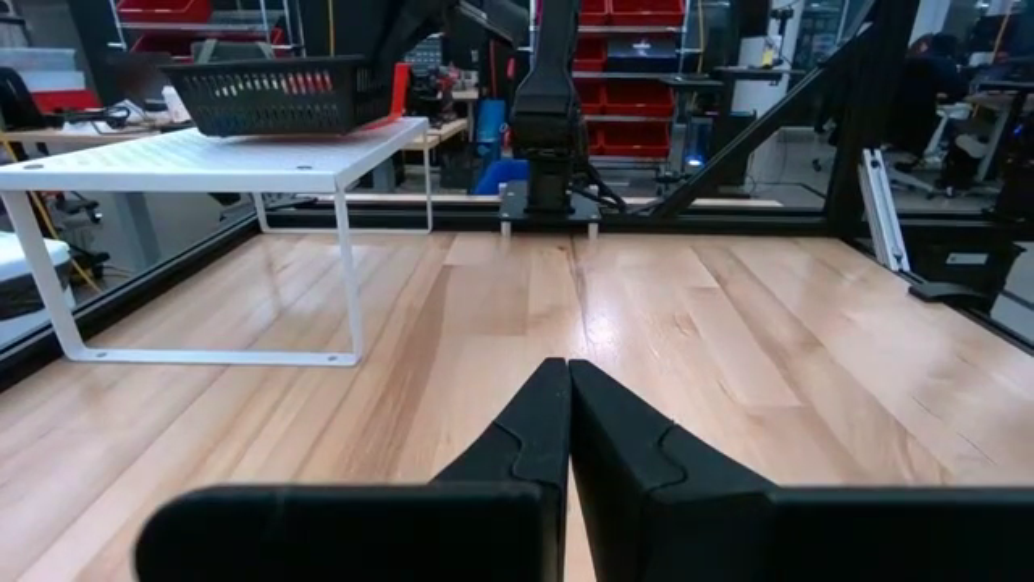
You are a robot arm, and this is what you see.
- From this photo, how wide is the basket at column 293, row 96 in centimeters? Answer in JSON.
- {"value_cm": 5.3}
- How far away from the viewer does the basket at column 293, row 96 sit in centimeters? Answer in JSON.
- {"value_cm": 39.8}
- What does the basket at column 293, row 96 measure lengthwise in centimeters? Answer in JSON.
- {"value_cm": 16.2}
